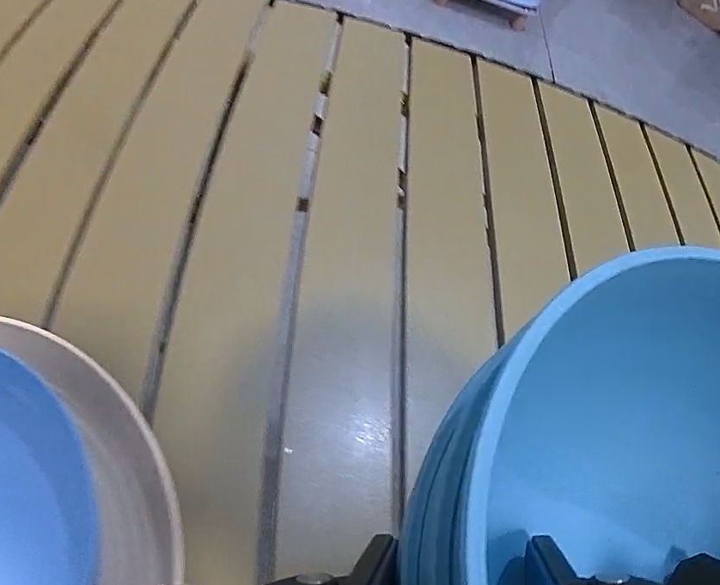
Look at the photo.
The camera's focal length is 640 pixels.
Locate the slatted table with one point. (332, 183)
